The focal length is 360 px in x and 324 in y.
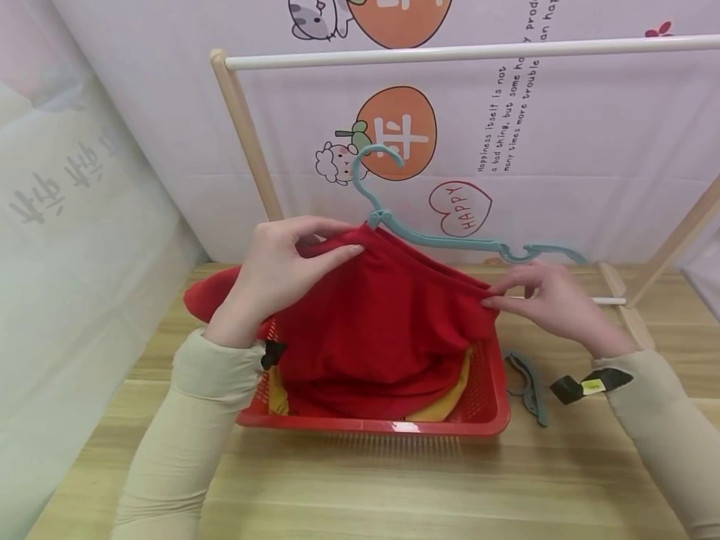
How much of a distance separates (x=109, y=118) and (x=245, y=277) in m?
0.453

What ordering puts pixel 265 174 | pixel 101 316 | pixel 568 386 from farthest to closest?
pixel 101 316
pixel 265 174
pixel 568 386

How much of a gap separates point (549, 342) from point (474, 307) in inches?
11.59

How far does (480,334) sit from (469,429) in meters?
0.130

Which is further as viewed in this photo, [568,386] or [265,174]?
[265,174]

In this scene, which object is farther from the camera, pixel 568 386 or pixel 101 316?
pixel 101 316

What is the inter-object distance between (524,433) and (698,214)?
41.3 centimetres

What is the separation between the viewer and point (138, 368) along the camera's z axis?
63.2 cm

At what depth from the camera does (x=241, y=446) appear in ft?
1.711

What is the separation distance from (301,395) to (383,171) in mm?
407

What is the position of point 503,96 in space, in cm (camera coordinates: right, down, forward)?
(19.9, -26.6, 48.9)

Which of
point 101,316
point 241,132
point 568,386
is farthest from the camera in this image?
point 101,316

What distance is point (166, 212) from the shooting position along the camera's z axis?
703 mm

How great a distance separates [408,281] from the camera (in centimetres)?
39.7

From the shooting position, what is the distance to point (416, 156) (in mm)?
570

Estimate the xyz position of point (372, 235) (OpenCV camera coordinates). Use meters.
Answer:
(0.013, -0.039, 0.361)

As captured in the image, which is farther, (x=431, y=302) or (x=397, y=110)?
(x=397, y=110)

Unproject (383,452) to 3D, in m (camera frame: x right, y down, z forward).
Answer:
(0.033, 0.281, 0.498)

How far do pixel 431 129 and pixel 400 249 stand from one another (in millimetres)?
268

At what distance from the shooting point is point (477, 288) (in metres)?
0.431

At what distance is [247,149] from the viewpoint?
454 millimetres

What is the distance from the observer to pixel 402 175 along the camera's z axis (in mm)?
601

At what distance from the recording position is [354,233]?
14.19 inches
